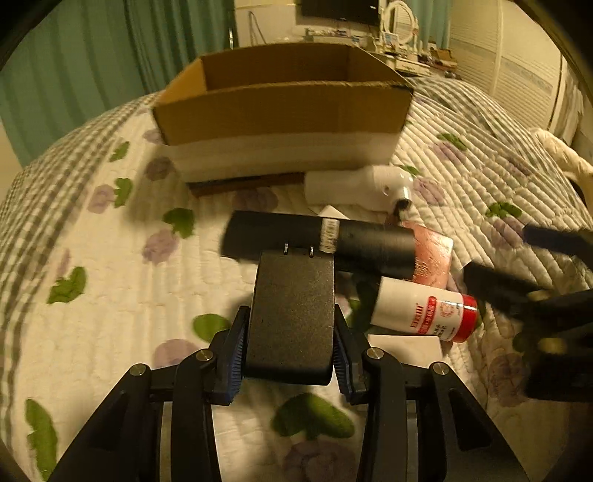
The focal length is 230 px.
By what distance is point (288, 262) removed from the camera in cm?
10.8

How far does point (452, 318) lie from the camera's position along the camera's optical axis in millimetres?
114

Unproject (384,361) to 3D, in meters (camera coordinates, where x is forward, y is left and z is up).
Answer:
(0.071, -0.035, -0.039)

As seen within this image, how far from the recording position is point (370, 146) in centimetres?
17.4

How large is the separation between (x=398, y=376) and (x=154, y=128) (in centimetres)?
40.3

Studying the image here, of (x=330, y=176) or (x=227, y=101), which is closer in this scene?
(x=227, y=101)

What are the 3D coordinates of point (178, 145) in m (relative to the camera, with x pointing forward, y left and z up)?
(0.155, 0.088, 0.087)

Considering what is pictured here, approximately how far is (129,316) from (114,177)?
0.602 ft

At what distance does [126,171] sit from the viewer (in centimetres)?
21.8

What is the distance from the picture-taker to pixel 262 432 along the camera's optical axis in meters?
0.100

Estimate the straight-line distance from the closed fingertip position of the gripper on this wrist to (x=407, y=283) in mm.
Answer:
81

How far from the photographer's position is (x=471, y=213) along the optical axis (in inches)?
7.29

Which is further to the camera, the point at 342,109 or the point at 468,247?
the point at 468,247

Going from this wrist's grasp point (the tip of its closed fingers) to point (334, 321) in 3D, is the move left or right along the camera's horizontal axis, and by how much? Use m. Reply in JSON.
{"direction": "right", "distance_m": 0.021}

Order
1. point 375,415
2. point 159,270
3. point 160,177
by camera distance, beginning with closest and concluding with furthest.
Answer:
point 375,415, point 159,270, point 160,177

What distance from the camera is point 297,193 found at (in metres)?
0.214

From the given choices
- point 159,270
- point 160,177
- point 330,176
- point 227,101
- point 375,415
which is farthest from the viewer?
point 160,177

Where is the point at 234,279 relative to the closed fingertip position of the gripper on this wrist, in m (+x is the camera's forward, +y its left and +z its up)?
(0.027, 0.037, 0.016)

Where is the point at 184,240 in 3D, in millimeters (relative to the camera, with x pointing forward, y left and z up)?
(180, 88, 11)

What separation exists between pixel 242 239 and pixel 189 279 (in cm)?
4.9

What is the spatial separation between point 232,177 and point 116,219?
0.422 ft

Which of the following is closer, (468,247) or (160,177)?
(468,247)

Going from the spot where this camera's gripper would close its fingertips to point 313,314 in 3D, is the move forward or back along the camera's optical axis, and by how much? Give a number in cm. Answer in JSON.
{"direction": "back", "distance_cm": 3.6}

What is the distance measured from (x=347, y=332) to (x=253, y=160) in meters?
0.152

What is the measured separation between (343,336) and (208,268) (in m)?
0.113

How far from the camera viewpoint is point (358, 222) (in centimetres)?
16.0

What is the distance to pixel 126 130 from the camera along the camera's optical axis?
256mm
